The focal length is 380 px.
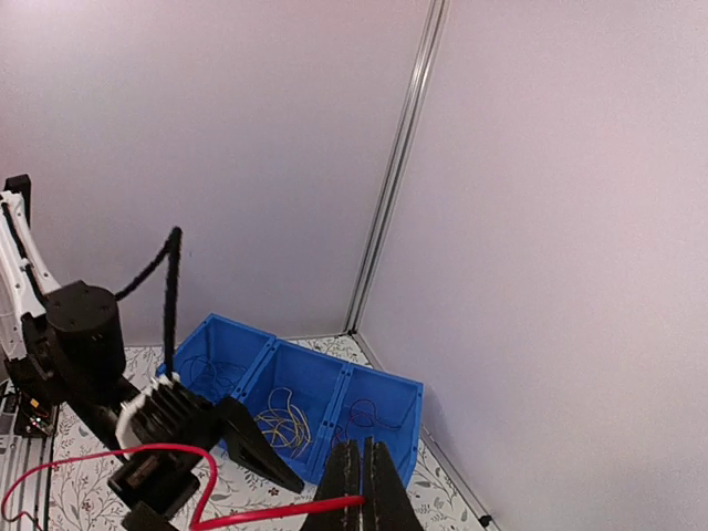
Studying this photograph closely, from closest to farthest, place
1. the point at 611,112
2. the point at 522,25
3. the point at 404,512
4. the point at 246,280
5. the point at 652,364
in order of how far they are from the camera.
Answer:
the point at 404,512 → the point at 652,364 → the point at 611,112 → the point at 522,25 → the point at 246,280

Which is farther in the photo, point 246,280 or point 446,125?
point 246,280

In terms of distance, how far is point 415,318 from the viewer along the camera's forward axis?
0.812 metres

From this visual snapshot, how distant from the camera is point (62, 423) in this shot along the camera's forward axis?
1.629ft

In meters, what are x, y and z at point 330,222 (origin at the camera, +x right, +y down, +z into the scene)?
(-0.059, -0.093, 0.876)

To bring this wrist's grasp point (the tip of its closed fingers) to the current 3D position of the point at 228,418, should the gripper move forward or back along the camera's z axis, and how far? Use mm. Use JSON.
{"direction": "forward", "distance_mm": 149}

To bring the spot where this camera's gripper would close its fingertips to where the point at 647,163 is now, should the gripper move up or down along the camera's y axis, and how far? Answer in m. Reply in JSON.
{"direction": "up", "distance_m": 0.180}

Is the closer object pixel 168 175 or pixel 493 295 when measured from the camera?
pixel 493 295

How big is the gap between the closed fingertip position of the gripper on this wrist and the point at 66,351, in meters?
0.234

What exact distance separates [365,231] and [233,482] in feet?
2.092

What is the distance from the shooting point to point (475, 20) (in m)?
0.626

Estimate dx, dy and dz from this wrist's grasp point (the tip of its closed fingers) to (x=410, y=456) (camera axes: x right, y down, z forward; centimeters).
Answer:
(8.6, 25.4, 44.8)

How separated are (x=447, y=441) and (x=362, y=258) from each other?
0.495m

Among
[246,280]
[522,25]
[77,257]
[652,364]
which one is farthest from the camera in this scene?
[246,280]

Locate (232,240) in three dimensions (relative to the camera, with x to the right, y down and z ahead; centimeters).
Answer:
(-26.8, -4.9, 79.3)

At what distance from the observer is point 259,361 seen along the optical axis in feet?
2.144

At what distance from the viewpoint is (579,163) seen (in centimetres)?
46.5

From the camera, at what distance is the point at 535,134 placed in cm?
53.0

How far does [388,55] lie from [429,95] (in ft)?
0.413

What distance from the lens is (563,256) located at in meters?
0.493

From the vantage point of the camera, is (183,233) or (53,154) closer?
(53,154)

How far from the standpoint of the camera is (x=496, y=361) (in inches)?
23.77

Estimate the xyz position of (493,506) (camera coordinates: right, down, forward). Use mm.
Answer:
(255, 449, 565)

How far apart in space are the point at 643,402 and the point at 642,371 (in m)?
0.041

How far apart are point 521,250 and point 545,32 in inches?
14.61

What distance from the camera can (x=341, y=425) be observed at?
0.702 meters

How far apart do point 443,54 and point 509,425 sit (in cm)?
74.9
